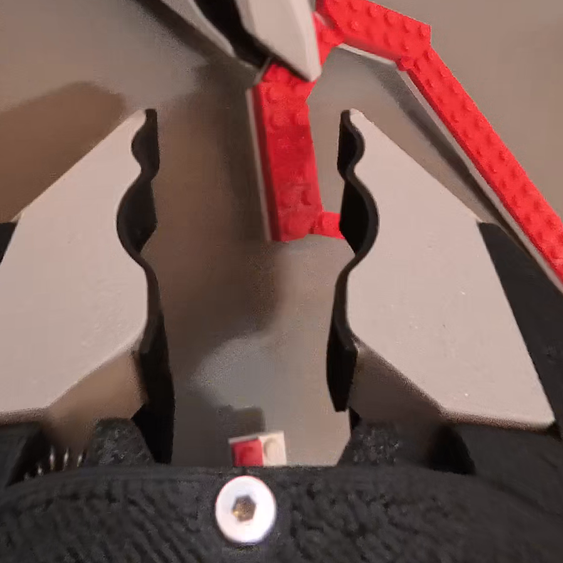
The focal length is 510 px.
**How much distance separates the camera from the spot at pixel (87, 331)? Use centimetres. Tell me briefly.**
It's 7.5 cm away.

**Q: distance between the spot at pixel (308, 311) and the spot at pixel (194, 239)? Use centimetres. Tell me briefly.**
Close to 4.5 cm.

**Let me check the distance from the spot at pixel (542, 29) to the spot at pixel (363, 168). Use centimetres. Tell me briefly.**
Approximately 19.4 cm.

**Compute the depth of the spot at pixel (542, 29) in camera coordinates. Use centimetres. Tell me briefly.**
Estimated at 23.1 cm.

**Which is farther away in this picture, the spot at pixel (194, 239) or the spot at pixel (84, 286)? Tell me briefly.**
The spot at pixel (194, 239) is deeper.

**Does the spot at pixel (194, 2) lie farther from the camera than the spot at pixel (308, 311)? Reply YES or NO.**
NO

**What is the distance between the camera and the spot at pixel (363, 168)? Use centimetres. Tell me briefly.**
Estimated at 10.5 cm.

